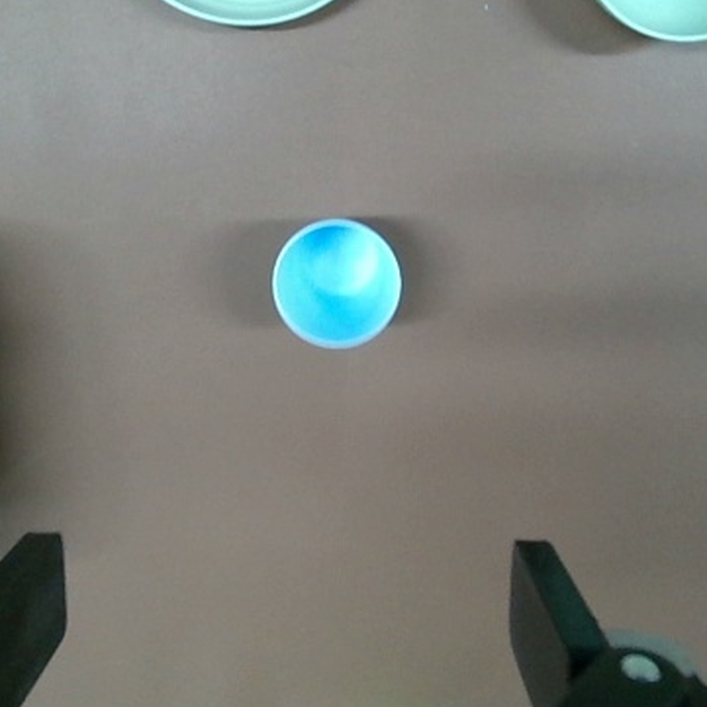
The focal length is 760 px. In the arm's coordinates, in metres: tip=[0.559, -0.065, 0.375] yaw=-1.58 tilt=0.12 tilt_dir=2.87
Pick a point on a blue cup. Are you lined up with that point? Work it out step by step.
Blue cup: at (337, 271)
Where the gripper would land: (338, 274)
Gap right in the image ≈ -0.001 m
Gap up in the image ≈ 0.002 m
Image right, in the arm's axes = (cos(yaw), sin(yaw)) = (cos(-1.58), sin(-1.58)) = (-0.009, -1.000)
Image up, in the arm's axes = (-sin(yaw), cos(yaw)) = (1.000, -0.009)
Move = gap right · image right + gap up · image up = -0.001 · (-0.009, -1.000) + 0.002 · (1.000, -0.009) = (0.002, 0.001) m
New position = tip + move = (0.559, -0.065) + (0.002, 0.001) = (0.561, -0.064) m
Distance to move = √(0.002² + 0.001²) = 0.002 m
Lined up (within 0.02 m)? 0.002 < 0.02, so yes
